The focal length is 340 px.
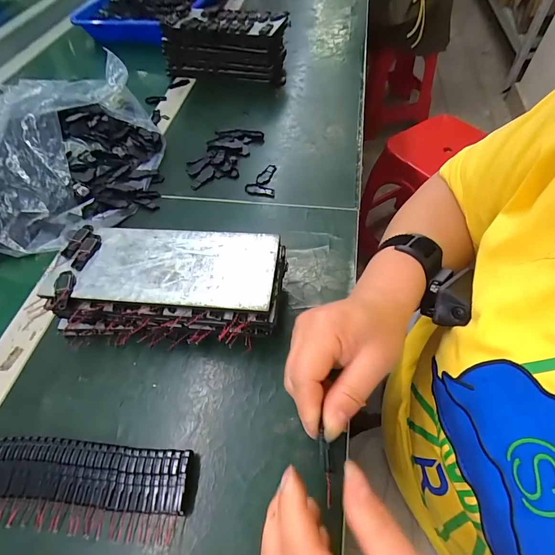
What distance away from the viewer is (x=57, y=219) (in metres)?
0.404

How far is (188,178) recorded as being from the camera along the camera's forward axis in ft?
1.490

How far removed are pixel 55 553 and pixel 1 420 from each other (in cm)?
11.9

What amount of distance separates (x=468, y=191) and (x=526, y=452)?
0.210m

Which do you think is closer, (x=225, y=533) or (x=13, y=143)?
(x=225, y=533)

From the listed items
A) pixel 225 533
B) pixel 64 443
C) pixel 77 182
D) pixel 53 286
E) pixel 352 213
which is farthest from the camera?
pixel 77 182

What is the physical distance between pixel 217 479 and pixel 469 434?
181 mm

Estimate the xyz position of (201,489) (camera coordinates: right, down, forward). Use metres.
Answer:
(-0.056, 0.155, 0.248)

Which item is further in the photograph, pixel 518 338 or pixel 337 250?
pixel 337 250

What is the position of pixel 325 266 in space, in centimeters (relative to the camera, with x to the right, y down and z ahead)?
(4.8, -1.1, 34.4)

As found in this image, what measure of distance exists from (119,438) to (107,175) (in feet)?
1.131

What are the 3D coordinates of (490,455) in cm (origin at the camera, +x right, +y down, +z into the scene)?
(13.4, 11.3, 21.4)

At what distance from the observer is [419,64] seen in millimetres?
1547

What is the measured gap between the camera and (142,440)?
26.9 cm

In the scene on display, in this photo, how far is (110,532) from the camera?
23.3 centimetres

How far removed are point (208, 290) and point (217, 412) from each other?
101mm

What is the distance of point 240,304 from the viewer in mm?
266

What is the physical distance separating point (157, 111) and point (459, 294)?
1.766 feet

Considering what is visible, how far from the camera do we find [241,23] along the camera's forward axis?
0.550 meters

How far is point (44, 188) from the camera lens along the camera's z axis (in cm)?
36.4

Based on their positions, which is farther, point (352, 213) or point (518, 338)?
point (352, 213)

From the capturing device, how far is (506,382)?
21.3 cm

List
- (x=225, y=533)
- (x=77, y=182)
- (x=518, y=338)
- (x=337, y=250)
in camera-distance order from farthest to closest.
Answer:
(x=77, y=182)
(x=337, y=250)
(x=225, y=533)
(x=518, y=338)
